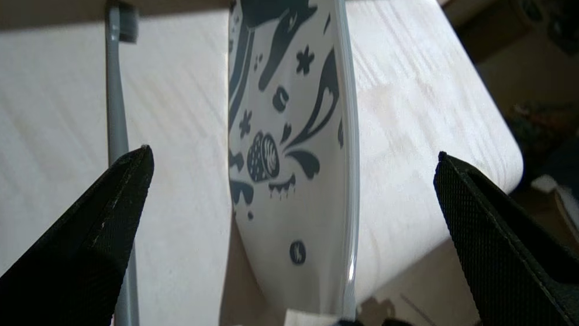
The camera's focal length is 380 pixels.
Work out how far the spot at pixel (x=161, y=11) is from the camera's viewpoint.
22.2 cm
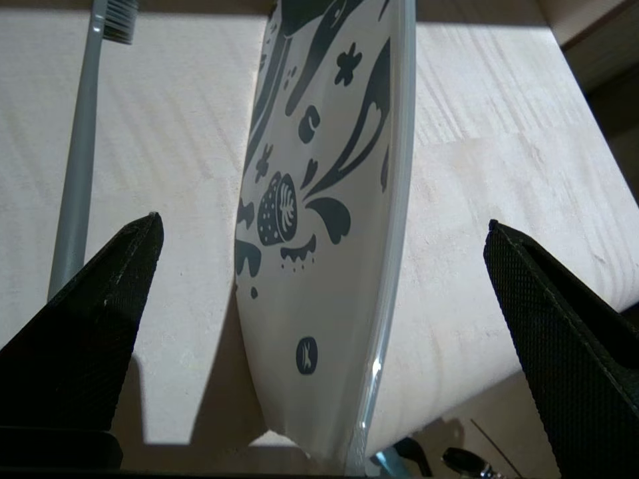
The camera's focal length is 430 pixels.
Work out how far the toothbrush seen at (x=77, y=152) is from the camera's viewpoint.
14.9 cm
